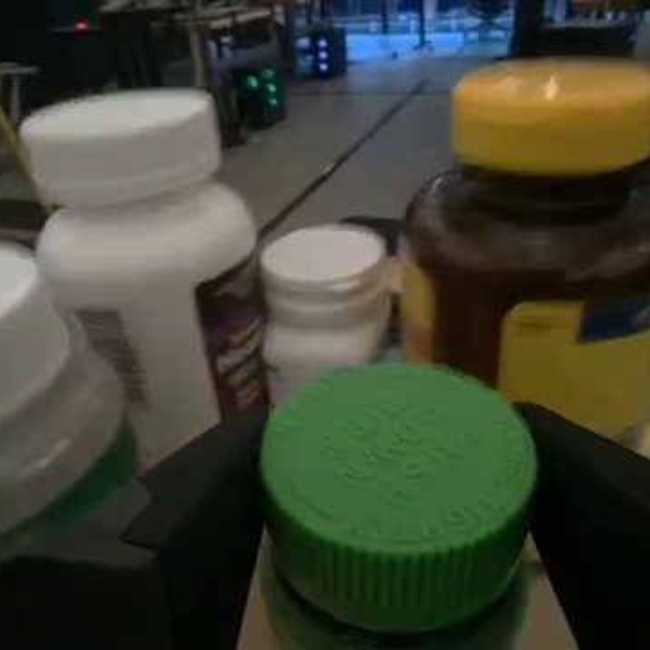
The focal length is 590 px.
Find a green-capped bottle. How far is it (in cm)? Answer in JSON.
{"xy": [399, 497], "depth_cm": 8.3}
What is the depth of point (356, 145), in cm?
399.0
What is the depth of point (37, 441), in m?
0.115
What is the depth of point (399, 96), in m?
4.905
